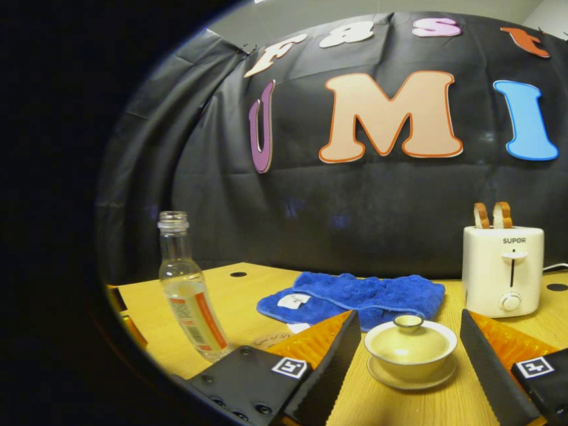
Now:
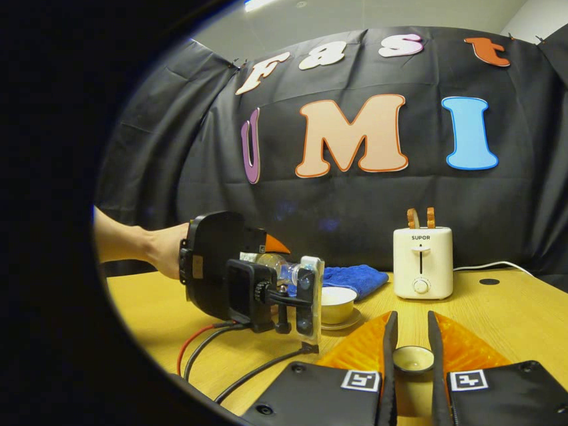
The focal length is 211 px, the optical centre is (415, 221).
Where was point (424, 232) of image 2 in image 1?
[514, 233]
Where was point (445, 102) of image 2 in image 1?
[497, 85]
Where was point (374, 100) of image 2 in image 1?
[417, 76]
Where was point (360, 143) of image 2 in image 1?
[404, 123]
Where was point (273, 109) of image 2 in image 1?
[290, 87]
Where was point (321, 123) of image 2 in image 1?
[352, 99]
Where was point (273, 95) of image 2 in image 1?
[290, 73]
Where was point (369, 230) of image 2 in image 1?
[415, 228]
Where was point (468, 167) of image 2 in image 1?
[530, 157]
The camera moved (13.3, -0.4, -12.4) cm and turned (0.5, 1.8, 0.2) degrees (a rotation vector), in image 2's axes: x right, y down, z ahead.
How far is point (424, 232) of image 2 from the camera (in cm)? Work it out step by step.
Same point in image 1: (514, 233)
Lens distortion: too large to triangulate
Estimated depth ~ 43.4 cm
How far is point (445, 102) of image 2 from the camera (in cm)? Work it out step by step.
Same point in image 1: (497, 85)
Lens distortion: too large to triangulate
Estimated depth ~ 64.1 cm
